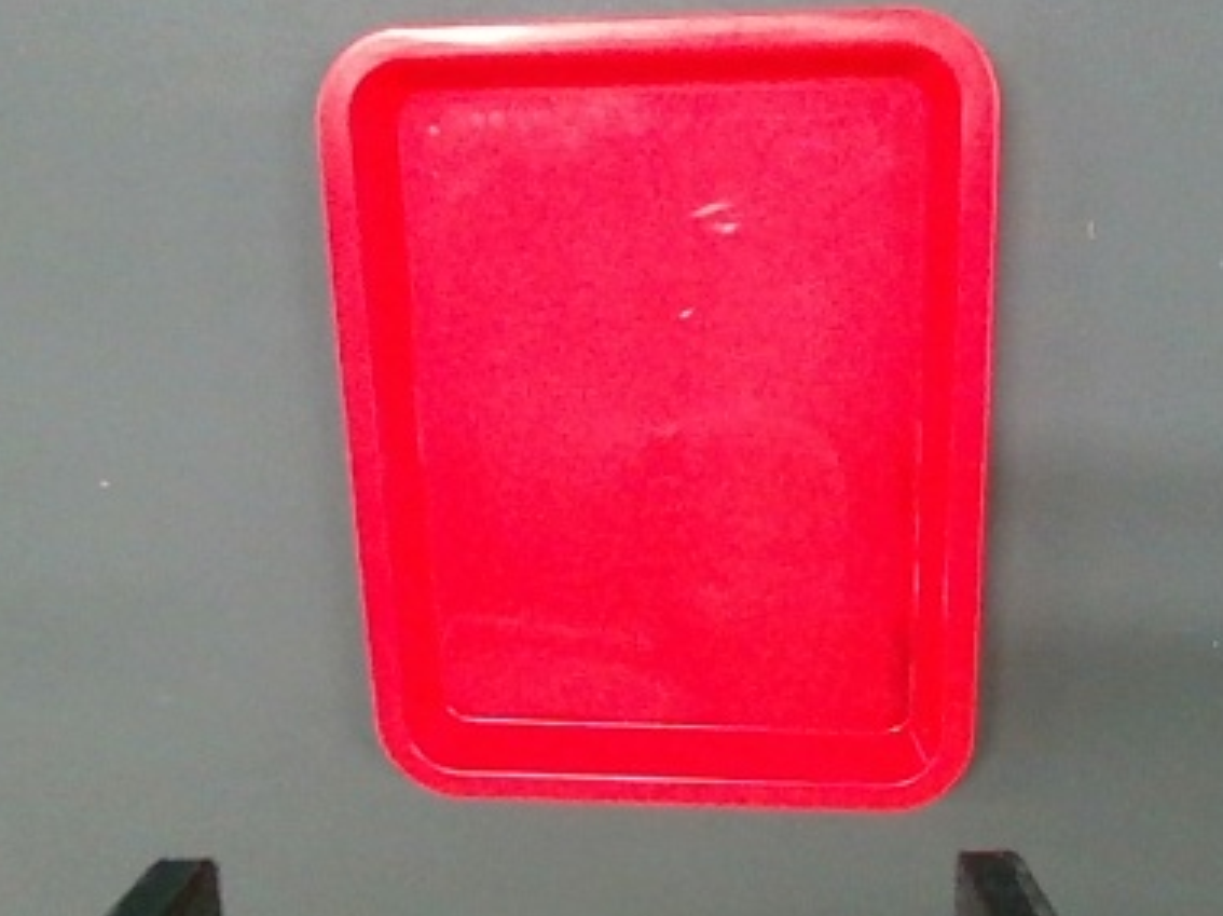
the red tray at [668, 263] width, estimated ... 0.265 m
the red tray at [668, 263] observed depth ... 0.521 m
